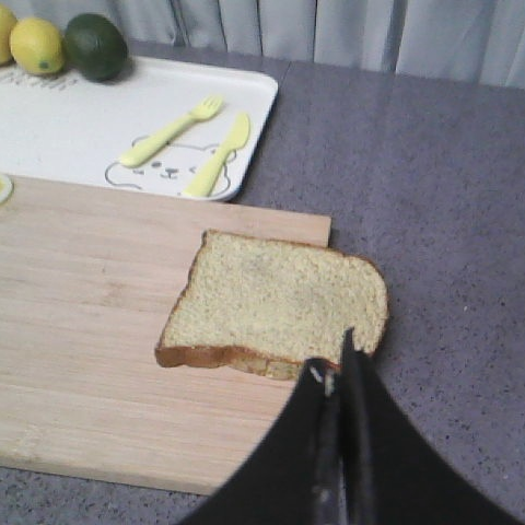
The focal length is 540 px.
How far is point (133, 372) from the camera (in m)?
0.337
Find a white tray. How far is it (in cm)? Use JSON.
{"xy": [62, 128], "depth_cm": 55.3}
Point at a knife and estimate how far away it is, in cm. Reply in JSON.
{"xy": [206, 177], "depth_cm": 50.2}
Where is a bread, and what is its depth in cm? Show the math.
Location: (261, 306)
Endpoints: (180, 296), (384, 328)
Size in pixels = sqrt((384 - 180)^2 + (328 - 296)^2) = 206 px
Physical size: about 13.9 cm
Distance from the camera = focal length * physical size / size in pixels = 540 * 13.9 / 206 = 36.4 cm
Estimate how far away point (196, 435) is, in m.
0.309
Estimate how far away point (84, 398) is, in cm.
32.1
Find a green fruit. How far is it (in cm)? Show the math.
Location: (94, 44)
Endpoints: (75, 66), (115, 26)
Size in pixels = sqrt((115 - 75)^2 + (66 - 26)^2) = 57 px
Physical size: about 6.4 cm
Distance from the camera = focal length * physical size / size in pixels = 540 * 6.4 / 57 = 60.6 cm
